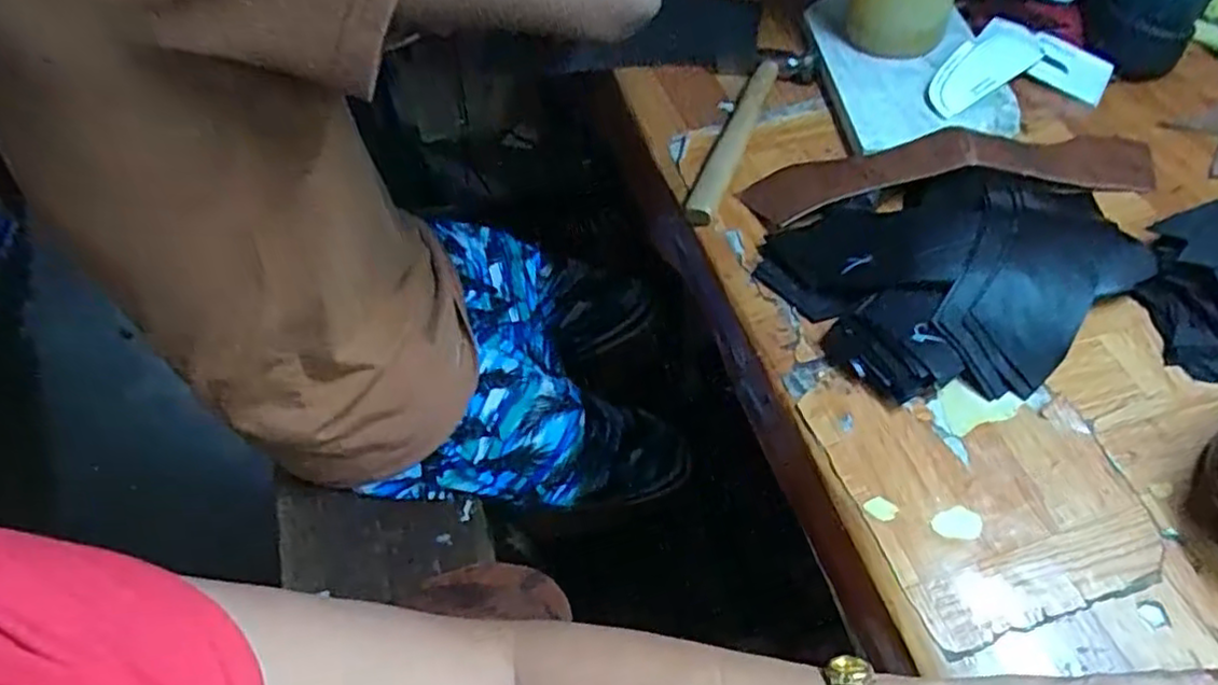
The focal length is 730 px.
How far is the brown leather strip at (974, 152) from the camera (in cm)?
57.8
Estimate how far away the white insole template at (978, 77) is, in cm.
65.1
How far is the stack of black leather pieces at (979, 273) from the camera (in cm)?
51.0
